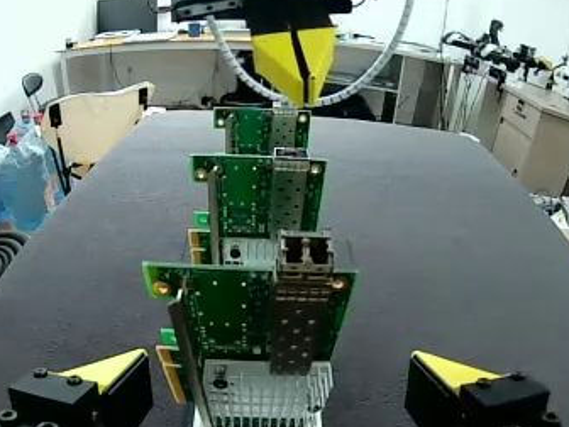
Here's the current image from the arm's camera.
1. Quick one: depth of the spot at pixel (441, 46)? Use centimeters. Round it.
222 centimeters
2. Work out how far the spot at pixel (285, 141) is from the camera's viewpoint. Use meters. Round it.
0.23 meters
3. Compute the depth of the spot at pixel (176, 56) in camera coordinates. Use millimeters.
2748 millimeters
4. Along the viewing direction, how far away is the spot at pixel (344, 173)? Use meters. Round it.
0.49 meters
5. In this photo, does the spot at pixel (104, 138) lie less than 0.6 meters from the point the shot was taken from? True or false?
false
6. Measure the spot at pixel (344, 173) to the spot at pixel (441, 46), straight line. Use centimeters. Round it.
235 centimeters
